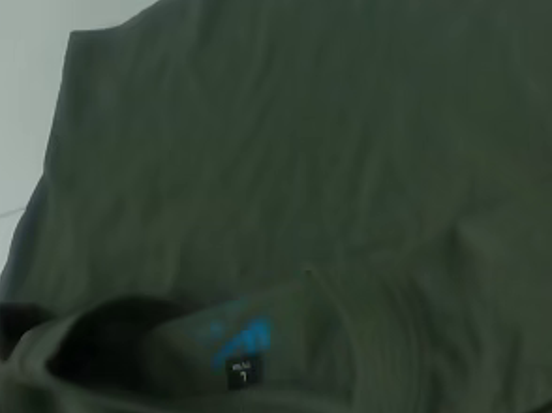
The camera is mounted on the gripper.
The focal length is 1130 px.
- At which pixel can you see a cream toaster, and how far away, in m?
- I can't find the cream toaster in this picture.
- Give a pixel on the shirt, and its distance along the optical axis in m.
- (481,141), 0.426 m
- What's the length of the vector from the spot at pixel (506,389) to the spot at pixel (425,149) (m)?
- About 0.115 m.
